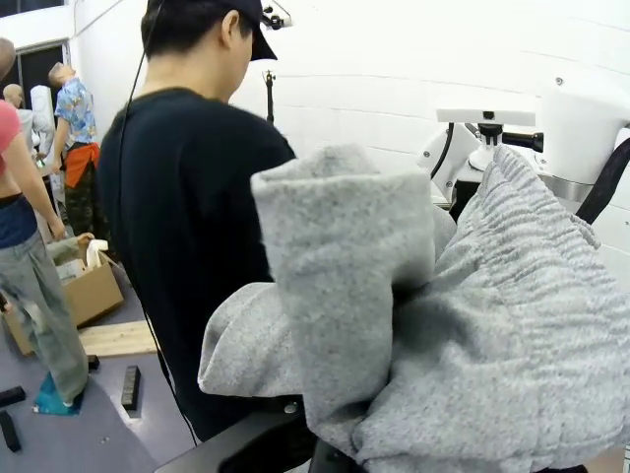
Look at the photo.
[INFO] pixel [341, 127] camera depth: 1.91 meters
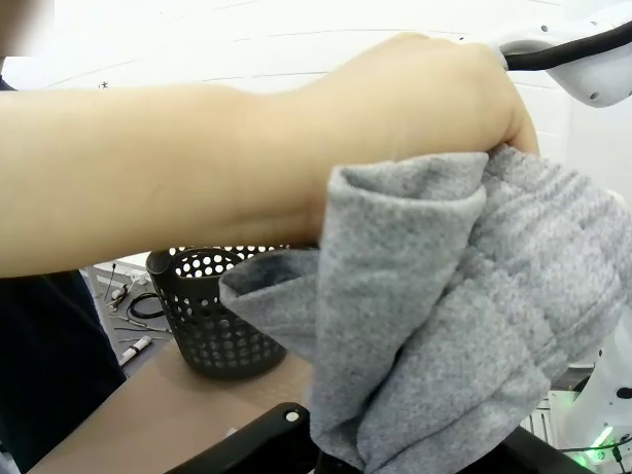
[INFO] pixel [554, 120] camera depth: 1.31 meters
